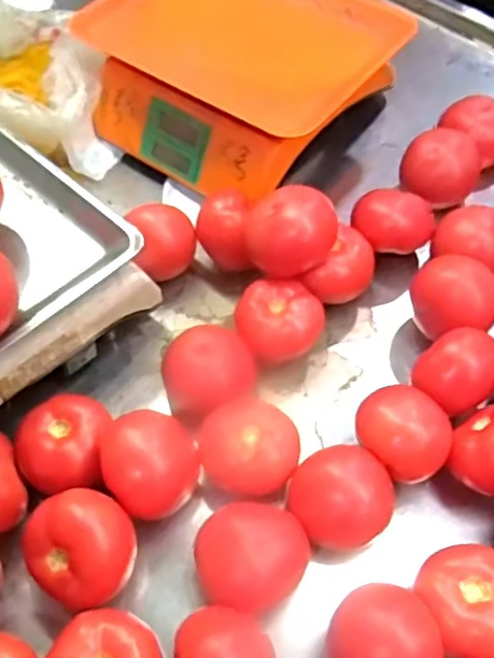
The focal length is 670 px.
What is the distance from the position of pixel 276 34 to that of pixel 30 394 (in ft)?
1.47

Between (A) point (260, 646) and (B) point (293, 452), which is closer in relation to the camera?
(A) point (260, 646)

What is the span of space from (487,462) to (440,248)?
22.7cm

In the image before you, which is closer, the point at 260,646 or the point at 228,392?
the point at 260,646

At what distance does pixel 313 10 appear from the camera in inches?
28.58

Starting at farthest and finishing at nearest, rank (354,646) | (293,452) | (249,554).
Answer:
(293,452), (249,554), (354,646)

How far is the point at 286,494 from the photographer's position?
51.3cm

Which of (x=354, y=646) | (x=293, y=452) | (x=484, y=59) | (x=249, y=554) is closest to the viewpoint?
(x=354, y=646)

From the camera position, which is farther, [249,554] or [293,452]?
[293,452]

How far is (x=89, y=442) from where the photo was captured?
1.660 feet

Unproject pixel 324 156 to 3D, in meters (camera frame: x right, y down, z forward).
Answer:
(0.088, -0.195, 0.779)

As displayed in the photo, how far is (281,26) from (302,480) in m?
0.48

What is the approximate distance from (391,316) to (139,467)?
29.0 centimetres

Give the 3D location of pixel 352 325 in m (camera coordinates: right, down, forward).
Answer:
(0.099, -0.003, 0.631)

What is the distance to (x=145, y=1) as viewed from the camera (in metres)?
0.73

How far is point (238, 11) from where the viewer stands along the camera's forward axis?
2.403ft

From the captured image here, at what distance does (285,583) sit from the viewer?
46.5cm

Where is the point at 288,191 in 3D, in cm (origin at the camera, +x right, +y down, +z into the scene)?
(3.6, -11.6, 58.0)

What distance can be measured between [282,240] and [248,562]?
266 millimetres

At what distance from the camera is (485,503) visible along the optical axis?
53.7 cm

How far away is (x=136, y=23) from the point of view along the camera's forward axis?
0.71m

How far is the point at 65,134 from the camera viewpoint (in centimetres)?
70.6

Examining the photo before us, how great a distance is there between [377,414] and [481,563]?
12.8cm
